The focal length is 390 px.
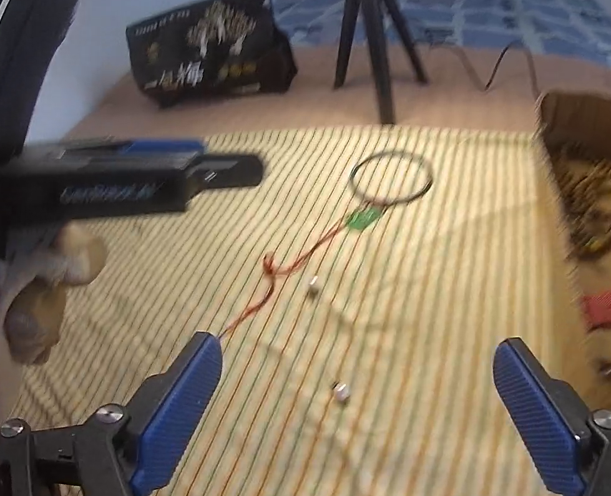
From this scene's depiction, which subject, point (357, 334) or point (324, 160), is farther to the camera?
point (324, 160)

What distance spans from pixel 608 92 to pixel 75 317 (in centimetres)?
63.5

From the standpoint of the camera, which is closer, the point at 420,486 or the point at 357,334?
the point at 420,486

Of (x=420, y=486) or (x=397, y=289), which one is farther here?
(x=397, y=289)

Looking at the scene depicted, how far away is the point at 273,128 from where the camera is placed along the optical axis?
410mm

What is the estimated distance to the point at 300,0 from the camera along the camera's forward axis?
946 millimetres

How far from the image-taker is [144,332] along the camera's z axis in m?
0.259

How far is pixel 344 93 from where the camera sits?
44.4cm

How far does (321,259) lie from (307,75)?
34.1 cm

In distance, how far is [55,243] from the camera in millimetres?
143

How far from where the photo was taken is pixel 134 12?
2.086ft

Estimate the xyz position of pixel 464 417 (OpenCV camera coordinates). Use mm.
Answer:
(81, 91, 176)

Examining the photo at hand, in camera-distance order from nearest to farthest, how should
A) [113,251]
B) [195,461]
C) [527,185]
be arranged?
[195,461]
[527,185]
[113,251]

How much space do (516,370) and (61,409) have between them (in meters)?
0.293

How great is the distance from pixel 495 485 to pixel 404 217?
19.4cm

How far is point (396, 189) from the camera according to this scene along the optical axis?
0.299 meters

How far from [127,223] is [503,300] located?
334 millimetres

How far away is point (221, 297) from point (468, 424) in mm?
179

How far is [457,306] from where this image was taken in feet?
0.719

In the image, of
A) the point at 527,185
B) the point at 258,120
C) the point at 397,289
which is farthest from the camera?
the point at 258,120

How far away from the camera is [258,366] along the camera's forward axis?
225 mm

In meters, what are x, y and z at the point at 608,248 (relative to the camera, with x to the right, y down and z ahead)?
(0.211, 0.003, 0.208)

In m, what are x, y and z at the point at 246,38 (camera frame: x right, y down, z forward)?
(-0.082, -0.262, 0.431)
